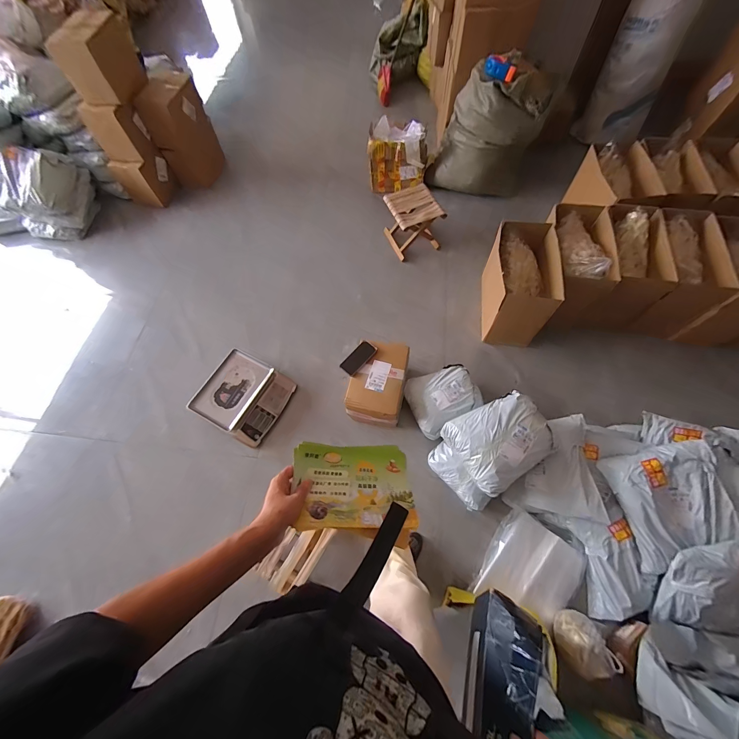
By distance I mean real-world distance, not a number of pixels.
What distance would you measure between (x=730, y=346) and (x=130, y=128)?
113.05 inches

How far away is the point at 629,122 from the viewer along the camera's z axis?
1.866 metres

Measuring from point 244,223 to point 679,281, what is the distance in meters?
2.036

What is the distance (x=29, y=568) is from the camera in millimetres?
1265

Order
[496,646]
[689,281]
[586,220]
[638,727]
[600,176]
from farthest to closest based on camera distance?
[600,176]
[586,220]
[689,281]
[638,727]
[496,646]

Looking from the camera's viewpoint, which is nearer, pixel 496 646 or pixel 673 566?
pixel 496 646

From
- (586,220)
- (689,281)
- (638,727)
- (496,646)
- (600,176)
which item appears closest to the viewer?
(496,646)

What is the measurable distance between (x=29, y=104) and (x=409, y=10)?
2.080 metres

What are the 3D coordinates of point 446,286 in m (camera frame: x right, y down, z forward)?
(0.411, -0.445, 1.709)

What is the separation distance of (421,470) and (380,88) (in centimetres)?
250.2

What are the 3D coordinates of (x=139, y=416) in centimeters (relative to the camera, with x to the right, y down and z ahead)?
(-107.0, 21.8, 148.2)

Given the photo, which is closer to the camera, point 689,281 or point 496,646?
point 496,646

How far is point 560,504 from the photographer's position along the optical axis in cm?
110.2

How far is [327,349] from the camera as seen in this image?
1.555 m

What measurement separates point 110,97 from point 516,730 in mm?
2392

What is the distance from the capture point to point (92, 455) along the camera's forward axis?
1410 millimetres

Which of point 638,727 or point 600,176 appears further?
point 600,176

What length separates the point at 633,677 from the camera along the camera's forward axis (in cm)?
90.7

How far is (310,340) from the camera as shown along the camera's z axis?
1584mm

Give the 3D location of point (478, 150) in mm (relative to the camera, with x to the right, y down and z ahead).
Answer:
(550, -1100, 1604)

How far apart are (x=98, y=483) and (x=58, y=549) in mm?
274

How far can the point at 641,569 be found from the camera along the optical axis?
3.330ft

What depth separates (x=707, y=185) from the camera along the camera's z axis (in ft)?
4.519
